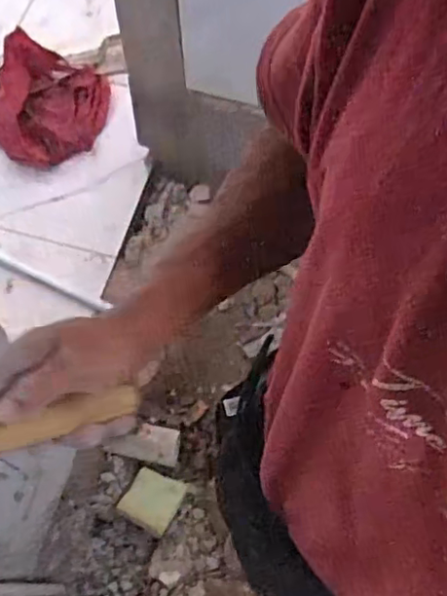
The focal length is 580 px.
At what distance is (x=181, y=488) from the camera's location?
54.27 inches

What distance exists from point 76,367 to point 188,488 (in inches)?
42.91

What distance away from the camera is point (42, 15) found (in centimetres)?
186.8

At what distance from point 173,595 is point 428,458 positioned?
1.151 metres

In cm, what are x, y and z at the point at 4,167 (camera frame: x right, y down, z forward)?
(-55.2, -30.7, 158.6)

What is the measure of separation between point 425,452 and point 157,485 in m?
1.220

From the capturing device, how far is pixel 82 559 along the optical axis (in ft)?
4.229

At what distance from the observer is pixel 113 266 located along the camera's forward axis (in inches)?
57.94

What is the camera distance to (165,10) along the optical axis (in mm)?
1224

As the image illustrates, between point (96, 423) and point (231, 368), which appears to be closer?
point (96, 423)

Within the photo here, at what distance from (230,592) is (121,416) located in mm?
998

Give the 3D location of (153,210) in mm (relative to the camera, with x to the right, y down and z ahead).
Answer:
(-178, -203, 1576)

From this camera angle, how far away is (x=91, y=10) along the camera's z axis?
1920 millimetres

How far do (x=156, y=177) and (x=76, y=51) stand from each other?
1.832ft

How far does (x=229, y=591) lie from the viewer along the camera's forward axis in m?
1.200

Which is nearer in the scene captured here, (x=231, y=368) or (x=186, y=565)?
(x=186, y=565)

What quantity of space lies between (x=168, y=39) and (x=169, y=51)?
3.1 centimetres

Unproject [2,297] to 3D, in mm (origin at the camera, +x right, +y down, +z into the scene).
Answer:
(-494, 17, 1347)

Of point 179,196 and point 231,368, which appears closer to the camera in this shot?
point 231,368

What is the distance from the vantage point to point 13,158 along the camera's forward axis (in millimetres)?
1603

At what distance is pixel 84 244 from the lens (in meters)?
1.502

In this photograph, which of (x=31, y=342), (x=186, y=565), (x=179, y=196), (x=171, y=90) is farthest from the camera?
(x=179, y=196)

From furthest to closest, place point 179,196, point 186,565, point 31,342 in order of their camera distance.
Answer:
point 179,196 > point 186,565 > point 31,342
